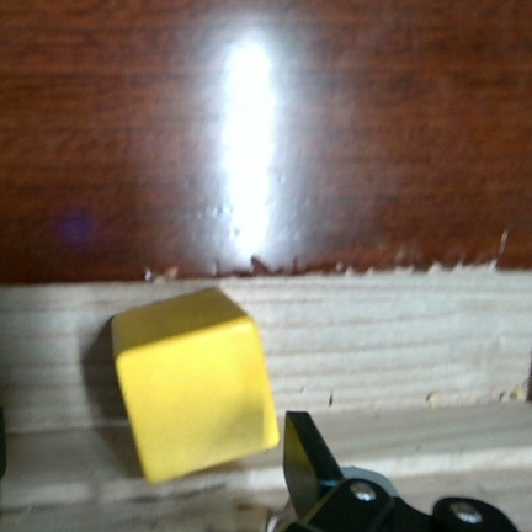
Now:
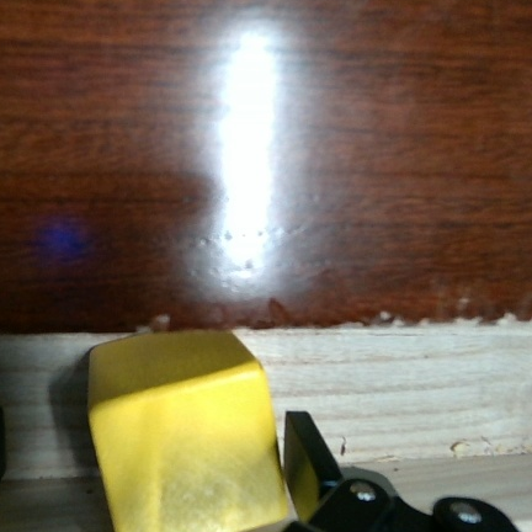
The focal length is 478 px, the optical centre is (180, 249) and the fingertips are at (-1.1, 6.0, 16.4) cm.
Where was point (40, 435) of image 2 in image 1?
[71, 391]
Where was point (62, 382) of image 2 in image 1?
[88, 345]
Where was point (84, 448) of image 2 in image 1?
[108, 402]
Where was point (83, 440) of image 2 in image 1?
[107, 394]
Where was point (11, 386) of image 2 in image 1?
[46, 350]
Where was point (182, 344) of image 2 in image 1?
[189, 307]
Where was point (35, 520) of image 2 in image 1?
[71, 458]
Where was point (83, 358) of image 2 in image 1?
[105, 326]
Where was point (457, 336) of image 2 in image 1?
[427, 301]
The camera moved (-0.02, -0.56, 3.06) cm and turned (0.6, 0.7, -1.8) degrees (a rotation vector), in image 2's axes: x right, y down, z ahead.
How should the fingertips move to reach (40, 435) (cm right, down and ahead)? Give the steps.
Same point in image 1: (71, 391)
Lens distortion: small
Without the rotation = (71, 391) rotated by (-0.6, -0.7, 1.8) degrees = (60, 393)
Disparity in y = 393 - 435 = -42 px
Pixels from centre = 393 - 249 = 144 px
Depth = (focal length * move down - pixels from centre * move ahead) / disparity = (478 * (-0.56) - 144 * 3.06) / (-42) = (-267.68 - 440.64) / (-42) = -708.32 / (-42) = 16.9 cm
Right of the camera = (x - centre x) * depth / focal length = (40 - 180) * 16.9 / 478 = -4.9 cm
Down from the camera = (y - centre y) * depth / focal length = (435 - 249) * 16.9 / 478 = 6.6 cm
From the fingertips = (right, down, depth) - fingertips = (-4.9, 6.6, 16.9) - (-1.1, 6.0, 16.4) = (-3.8, 0.6, 0.5) cm
Would closing now pinch that exact spot? maybe
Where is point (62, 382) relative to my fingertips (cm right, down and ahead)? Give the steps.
Same point in image 1: (88, 345)
Lens distortion: small
Without the rotation = (88, 345) rotated by (-0.6, -0.7, 1.8) degrees = (79, 347)
Disparity in y = 347 - 382 = -35 px
Pixels from centre = 347 - 249 = 98 px
Depth = (focal length * move down - pixels from centre * move ahead) / disparity = (478 * (-0.56) - 98 * 3.06) / (-35) = (-267.68 - 299.88) / (-35) = -567.56 / (-35) = 16.2 cm
Right of the camera = (x - centre x) * depth / focal length = (62 - 180) * 16.2 / 478 = -4.0 cm
Down from the camera = (y - centre y) * depth / focal length = (382 - 249) * 16.2 / 478 = 4.5 cm
From the fingertips = (right, down, depth) - fingertips = (-4.0, 4.5, 16.2) - (-1.1, 6.0, 16.4) = (-2.9, -1.5, -0.2) cm
Would closing now pinch that exact spot? maybe
